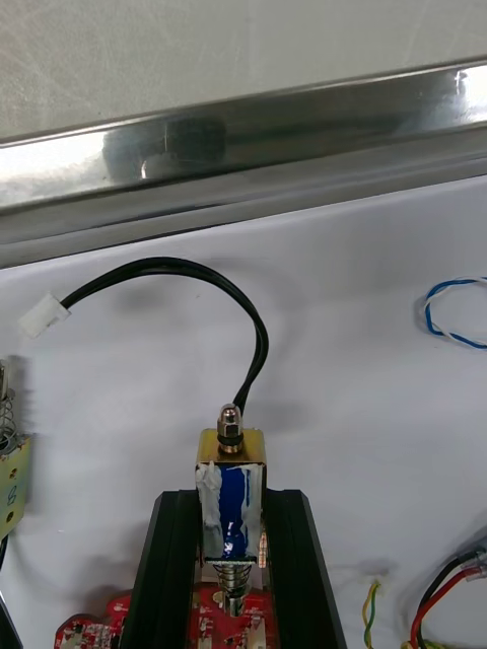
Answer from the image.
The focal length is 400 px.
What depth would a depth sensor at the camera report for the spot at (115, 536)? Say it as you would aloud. thirteen centimetres
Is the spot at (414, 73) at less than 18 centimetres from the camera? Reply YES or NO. YES
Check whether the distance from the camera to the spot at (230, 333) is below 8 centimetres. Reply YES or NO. NO
